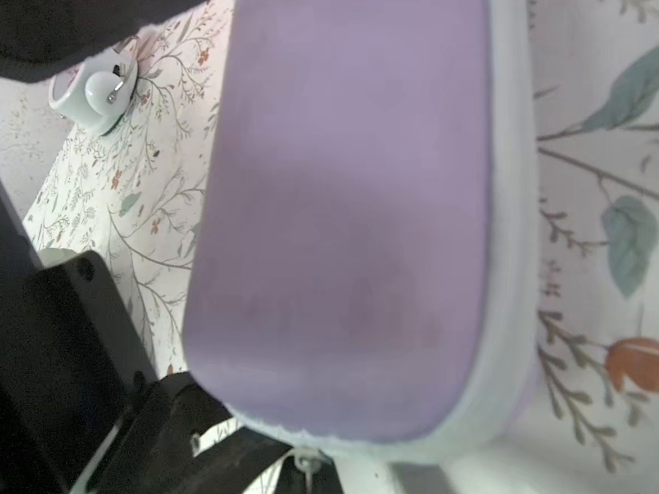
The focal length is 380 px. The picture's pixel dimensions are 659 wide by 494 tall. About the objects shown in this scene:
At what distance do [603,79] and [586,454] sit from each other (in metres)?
0.09

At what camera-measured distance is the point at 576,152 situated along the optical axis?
108 millimetres

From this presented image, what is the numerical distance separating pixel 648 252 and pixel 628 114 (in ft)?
0.12

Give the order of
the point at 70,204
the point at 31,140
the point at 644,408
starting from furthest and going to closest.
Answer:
the point at 31,140 > the point at 70,204 > the point at 644,408

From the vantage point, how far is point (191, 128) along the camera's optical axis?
0.26 meters

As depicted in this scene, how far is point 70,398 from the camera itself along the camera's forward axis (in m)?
0.09

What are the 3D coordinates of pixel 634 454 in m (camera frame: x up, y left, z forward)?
(-0.041, -0.064, 0.081)

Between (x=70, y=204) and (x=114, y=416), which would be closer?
(x=114, y=416)

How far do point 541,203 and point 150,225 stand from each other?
0.765 ft

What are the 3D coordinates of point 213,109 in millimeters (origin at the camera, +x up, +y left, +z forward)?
(85, 78, 250)

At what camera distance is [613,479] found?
0.268ft

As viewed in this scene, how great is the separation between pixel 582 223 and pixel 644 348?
3.1cm

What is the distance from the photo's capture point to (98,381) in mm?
99

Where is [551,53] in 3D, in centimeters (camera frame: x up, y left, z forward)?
(5.5, -6.7, 12.2)

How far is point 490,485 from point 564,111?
0.10 metres

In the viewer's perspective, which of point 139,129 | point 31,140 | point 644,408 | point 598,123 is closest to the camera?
point 644,408

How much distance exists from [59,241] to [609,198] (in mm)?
442

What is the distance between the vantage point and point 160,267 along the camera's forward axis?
0.23m

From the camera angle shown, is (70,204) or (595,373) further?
(70,204)

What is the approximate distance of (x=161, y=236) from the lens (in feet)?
0.79

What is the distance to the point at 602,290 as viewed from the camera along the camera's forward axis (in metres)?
0.09

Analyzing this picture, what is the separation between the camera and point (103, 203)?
1.069ft

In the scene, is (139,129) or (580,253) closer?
(580,253)
